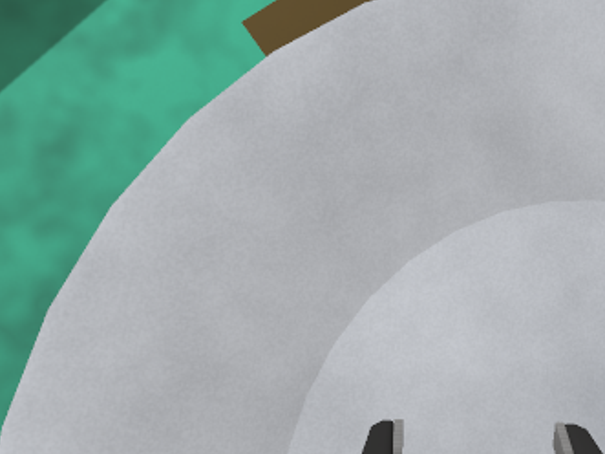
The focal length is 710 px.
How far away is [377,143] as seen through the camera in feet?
0.531

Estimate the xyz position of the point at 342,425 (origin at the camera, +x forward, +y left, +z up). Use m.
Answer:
(0.168, -0.010, -0.046)

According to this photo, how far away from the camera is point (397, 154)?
164mm

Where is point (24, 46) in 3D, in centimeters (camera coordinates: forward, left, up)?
(16.9, 6.2, 4.1)

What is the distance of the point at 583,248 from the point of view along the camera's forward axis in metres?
0.173

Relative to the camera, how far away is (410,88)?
16.1 centimetres

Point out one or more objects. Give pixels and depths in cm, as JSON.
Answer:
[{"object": "plate", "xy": [516, 266], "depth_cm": 17.2}]

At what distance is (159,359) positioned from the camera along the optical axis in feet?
0.511

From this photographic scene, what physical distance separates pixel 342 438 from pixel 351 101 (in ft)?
0.255

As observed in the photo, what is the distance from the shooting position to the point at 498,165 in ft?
0.554

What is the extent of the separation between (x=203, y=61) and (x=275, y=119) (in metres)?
0.029

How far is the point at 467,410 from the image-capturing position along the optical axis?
0.170 metres

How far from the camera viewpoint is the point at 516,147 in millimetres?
168
